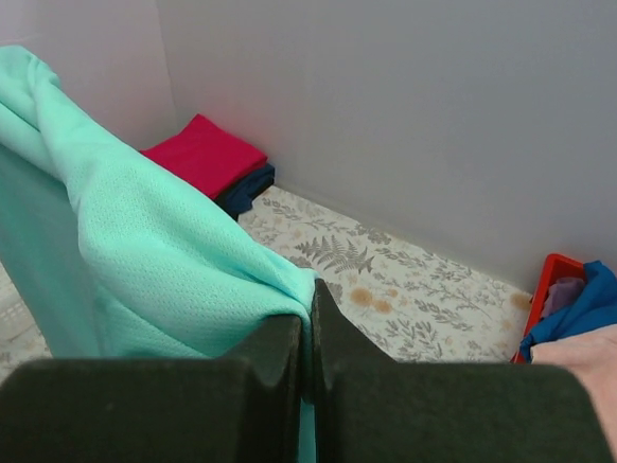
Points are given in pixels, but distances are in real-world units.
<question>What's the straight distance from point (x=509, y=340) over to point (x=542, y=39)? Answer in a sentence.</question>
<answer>The actual distance between point (x=509, y=340) and point (x=542, y=39) is close to 46.0 cm.</answer>
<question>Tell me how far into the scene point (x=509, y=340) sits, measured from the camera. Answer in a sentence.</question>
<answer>Seen from the camera, point (x=509, y=340) lies at a depth of 68.2 cm.</answer>
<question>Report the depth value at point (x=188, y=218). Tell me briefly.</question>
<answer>The depth at point (x=188, y=218) is 12.6 cm.</answer>
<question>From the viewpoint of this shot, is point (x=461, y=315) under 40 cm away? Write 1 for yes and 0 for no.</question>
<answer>0</answer>
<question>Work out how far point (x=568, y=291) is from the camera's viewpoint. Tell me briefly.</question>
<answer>The depth of point (x=568, y=291) is 66.5 cm.</answer>
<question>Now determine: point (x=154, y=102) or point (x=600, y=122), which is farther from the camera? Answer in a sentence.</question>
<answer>In this photo, of point (x=154, y=102) and point (x=600, y=122), the more distant one is point (x=154, y=102).</answer>
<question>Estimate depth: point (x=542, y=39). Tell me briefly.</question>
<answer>Point (x=542, y=39) sits 56.6 cm from the camera.</answer>
